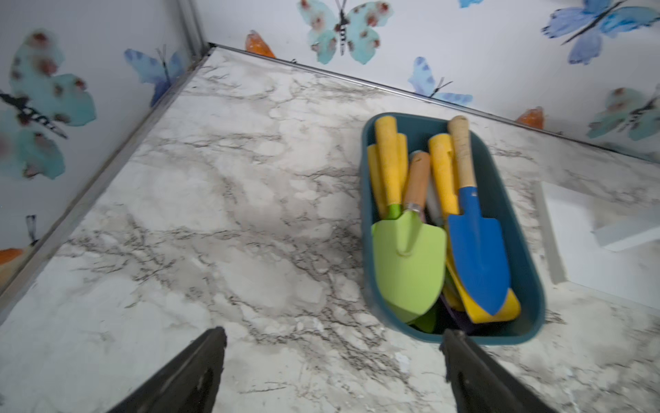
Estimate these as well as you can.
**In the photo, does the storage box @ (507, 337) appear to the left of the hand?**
Nope

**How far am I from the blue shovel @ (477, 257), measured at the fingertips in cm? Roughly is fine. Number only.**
20

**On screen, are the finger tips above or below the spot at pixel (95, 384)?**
Above

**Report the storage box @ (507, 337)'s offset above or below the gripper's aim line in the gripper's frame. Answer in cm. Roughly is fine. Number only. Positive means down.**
8

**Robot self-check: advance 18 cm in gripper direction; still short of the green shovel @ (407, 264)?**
Nope

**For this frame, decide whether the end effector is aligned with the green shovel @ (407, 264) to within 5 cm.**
Nope

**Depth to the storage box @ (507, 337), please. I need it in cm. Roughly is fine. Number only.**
19

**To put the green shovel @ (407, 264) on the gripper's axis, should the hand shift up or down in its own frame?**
down

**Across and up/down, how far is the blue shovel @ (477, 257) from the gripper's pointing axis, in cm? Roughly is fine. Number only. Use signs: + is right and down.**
[15, 6]

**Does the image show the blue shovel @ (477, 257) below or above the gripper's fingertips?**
Above

